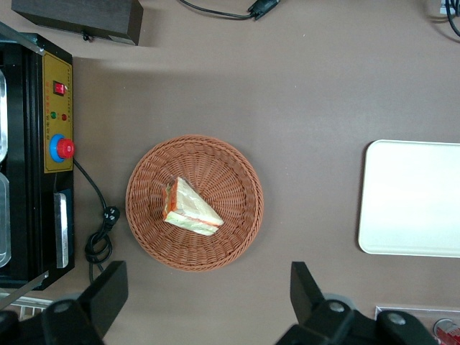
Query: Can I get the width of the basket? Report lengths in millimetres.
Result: 290 mm
